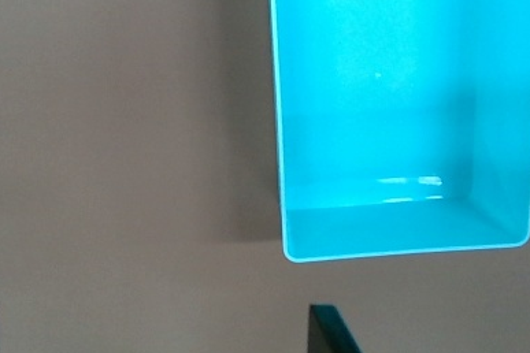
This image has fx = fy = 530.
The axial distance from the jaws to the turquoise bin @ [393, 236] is 37.1 cm.
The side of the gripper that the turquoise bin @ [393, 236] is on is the right.
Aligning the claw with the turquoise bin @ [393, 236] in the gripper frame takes 22.2 cm right and 10.1 cm down.
